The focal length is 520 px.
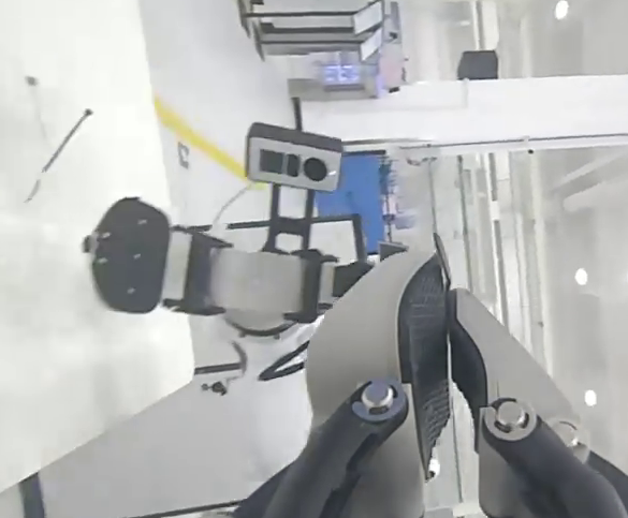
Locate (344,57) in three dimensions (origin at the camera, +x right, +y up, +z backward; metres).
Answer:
(0.256, 1.618, -4.116)

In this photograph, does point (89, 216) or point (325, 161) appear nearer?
point (325, 161)

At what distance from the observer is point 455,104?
124.84 inches

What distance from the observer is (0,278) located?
429 mm

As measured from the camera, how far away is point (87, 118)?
1.911 feet

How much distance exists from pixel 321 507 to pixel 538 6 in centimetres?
498.4

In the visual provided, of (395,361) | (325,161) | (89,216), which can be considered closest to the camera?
(395,361)

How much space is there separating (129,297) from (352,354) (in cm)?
21.2

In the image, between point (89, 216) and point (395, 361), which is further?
point (89, 216)

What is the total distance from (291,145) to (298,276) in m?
0.100

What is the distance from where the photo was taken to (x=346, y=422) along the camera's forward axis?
8.6 centimetres

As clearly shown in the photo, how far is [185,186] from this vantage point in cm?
263.7

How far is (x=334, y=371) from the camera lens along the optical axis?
107 millimetres

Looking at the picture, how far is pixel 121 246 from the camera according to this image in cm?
28.6

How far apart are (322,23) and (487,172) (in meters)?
2.026

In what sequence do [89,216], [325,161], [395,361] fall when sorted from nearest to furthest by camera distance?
[395,361] → [325,161] → [89,216]

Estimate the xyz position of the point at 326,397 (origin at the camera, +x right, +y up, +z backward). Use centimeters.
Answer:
(0.3, -2.9, -10.6)

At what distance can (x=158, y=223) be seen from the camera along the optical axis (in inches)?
11.80

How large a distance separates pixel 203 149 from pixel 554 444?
9.681 ft

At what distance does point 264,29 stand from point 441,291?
436.4cm

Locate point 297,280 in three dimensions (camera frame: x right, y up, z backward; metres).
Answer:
(-0.009, -0.014, -0.318)

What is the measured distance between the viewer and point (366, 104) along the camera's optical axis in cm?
341.4
